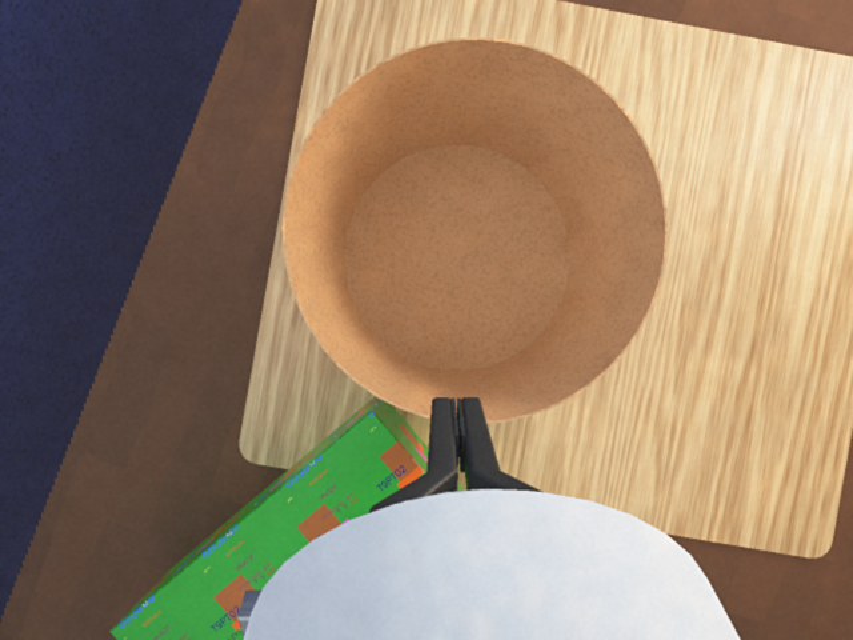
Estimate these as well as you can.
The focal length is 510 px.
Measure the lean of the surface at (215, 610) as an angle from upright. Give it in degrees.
90 degrees
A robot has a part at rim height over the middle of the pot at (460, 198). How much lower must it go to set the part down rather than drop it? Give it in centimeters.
11.6 centimeters
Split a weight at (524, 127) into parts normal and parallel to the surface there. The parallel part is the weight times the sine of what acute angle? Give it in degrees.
83 degrees
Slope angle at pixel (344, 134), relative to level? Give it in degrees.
84 degrees
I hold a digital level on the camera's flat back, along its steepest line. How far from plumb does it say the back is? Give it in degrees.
89 degrees
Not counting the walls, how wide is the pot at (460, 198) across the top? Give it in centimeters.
18.9 centimeters
